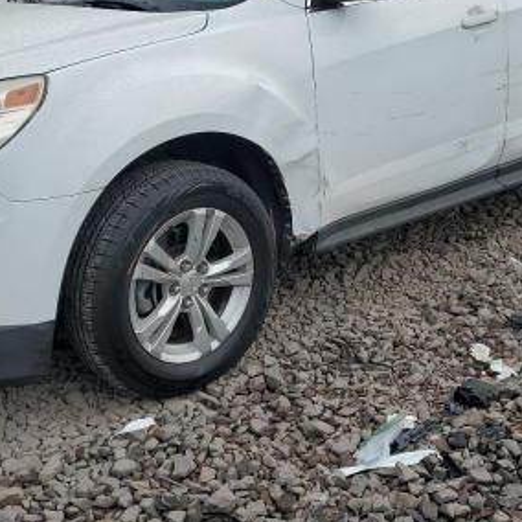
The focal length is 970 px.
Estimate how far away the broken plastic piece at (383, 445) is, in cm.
297.1
